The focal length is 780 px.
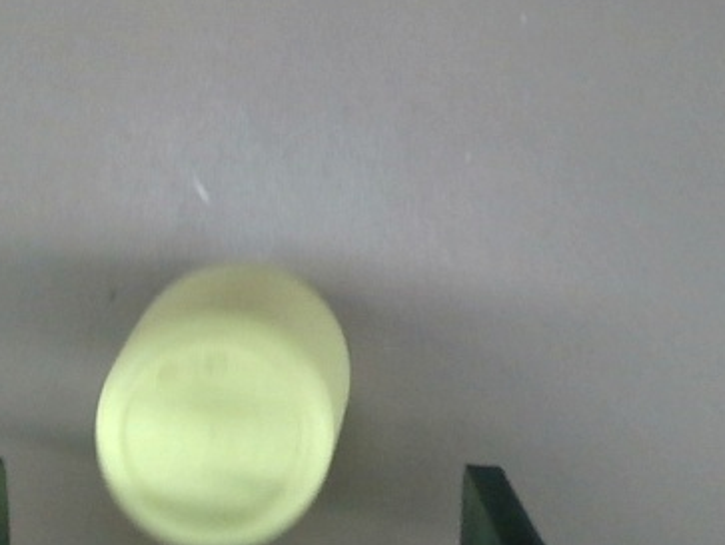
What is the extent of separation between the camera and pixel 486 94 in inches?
10.45

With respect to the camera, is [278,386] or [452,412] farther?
[452,412]

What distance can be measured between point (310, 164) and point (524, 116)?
0.075 metres

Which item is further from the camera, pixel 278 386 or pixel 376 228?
pixel 376 228

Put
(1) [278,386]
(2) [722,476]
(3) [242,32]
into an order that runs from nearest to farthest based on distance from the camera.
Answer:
(1) [278,386], (3) [242,32], (2) [722,476]

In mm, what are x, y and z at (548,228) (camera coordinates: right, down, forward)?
(63, -15, 269)

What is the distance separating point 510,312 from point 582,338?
2.6 centimetres

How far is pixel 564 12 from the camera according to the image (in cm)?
26.7

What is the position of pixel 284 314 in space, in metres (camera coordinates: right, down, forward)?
(-0.020, 0.011, 0.200)

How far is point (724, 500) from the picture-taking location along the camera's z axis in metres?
0.278

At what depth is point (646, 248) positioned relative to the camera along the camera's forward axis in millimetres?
273

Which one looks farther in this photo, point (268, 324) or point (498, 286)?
point (498, 286)

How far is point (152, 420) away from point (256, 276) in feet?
0.251

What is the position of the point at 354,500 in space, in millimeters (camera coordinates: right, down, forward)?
(-3, 76, 267)

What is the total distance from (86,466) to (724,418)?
21.6 centimetres

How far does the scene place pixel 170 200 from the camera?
25.7cm

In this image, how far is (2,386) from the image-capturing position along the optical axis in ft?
0.834

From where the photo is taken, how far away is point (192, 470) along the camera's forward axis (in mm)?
180

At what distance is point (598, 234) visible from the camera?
0.271m

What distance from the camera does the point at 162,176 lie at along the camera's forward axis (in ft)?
0.840

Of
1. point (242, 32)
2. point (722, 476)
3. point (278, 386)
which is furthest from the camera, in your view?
point (722, 476)

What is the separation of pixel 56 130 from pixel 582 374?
0.645 feet
